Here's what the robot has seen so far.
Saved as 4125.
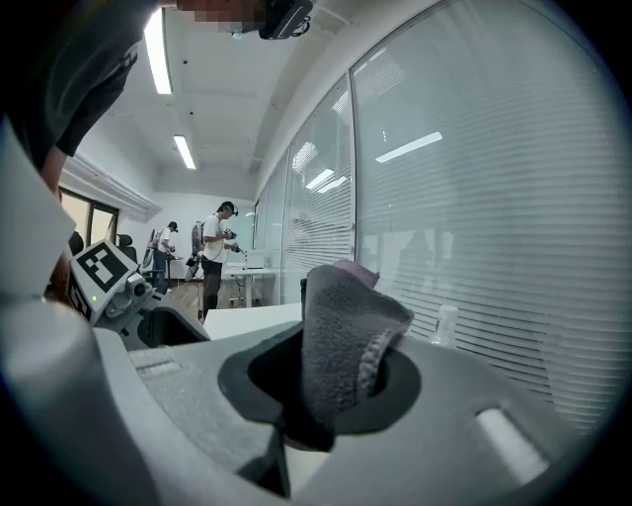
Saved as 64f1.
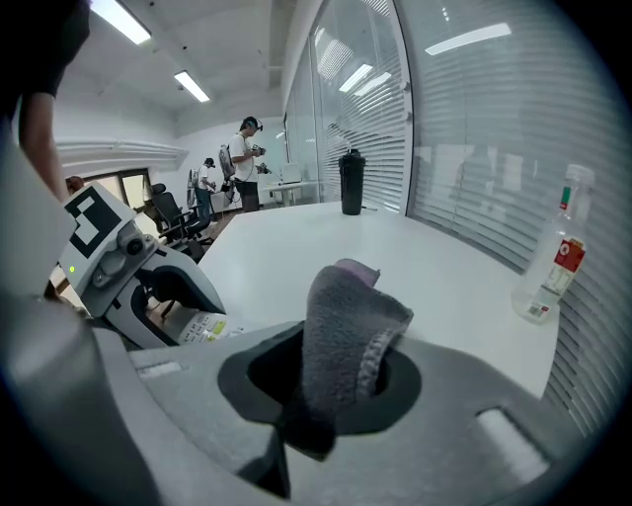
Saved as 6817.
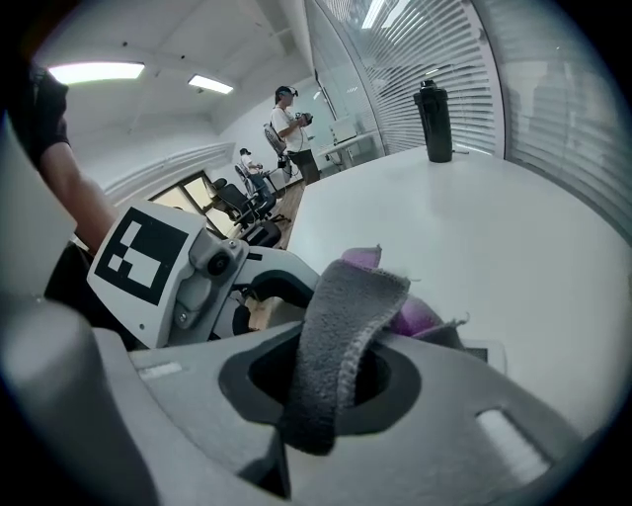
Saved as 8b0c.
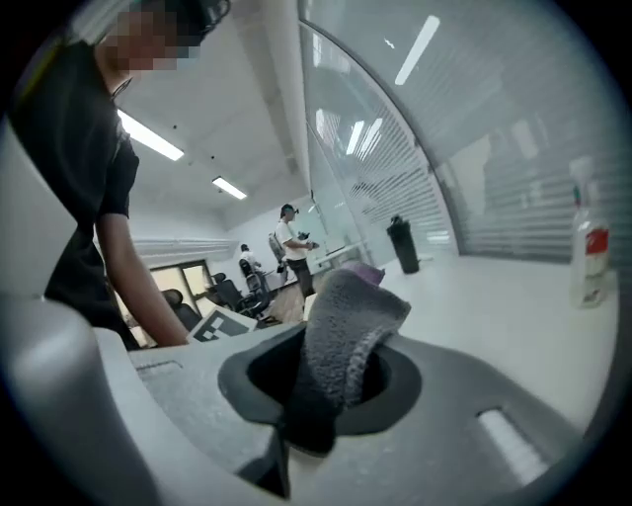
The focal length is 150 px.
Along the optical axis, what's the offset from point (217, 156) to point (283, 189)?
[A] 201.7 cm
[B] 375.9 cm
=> [A] 201.7 cm
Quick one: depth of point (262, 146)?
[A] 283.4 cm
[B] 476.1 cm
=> [A] 283.4 cm
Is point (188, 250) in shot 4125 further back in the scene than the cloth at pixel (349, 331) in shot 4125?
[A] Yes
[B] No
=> [A] Yes
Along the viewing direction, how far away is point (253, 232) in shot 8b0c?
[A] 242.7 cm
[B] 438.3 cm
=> [B] 438.3 cm
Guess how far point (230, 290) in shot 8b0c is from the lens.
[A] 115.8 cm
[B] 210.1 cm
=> [B] 210.1 cm
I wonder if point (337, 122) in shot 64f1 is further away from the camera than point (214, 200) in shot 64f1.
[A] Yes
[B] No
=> [B] No
